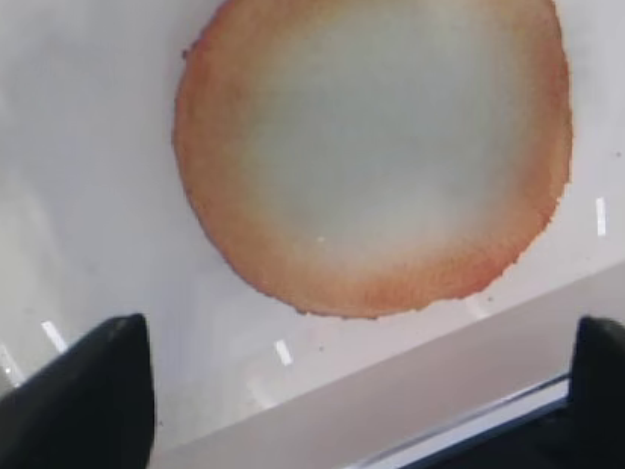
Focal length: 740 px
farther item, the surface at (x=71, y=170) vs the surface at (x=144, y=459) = surface at (x=71, y=170)
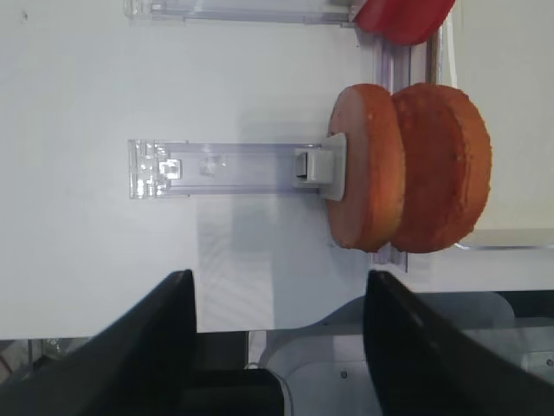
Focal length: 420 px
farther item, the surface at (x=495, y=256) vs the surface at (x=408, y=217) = surface at (x=495, y=256)
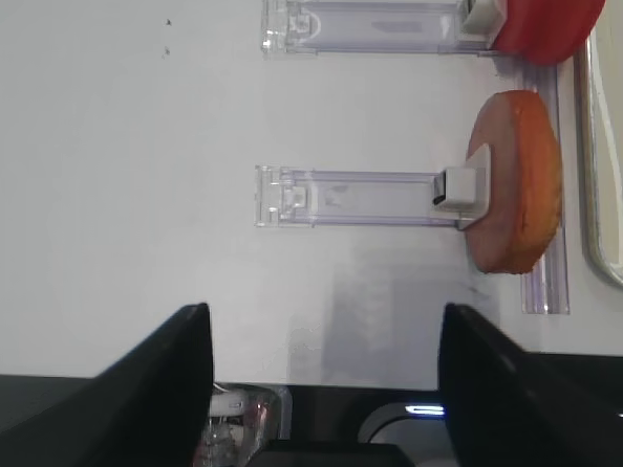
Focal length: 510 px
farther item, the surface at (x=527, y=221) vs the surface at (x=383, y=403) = surface at (x=383, y=403)
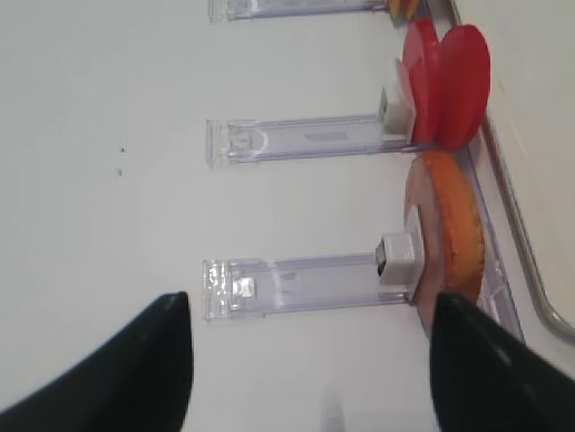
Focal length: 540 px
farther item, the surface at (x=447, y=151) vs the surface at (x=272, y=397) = surface at (x=447, y=151)
